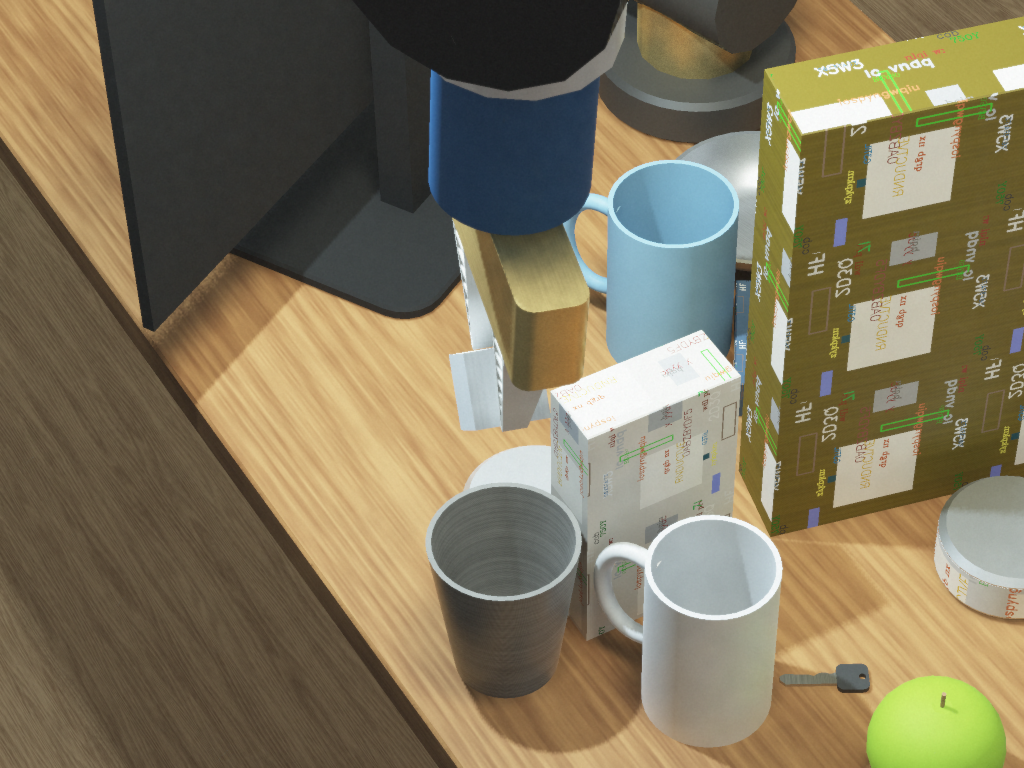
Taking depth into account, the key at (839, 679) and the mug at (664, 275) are 0.27 m apart.
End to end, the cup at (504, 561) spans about 0.12 m.
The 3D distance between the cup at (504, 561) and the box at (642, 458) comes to 0.12 m.
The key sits 1.55 m from the camera.
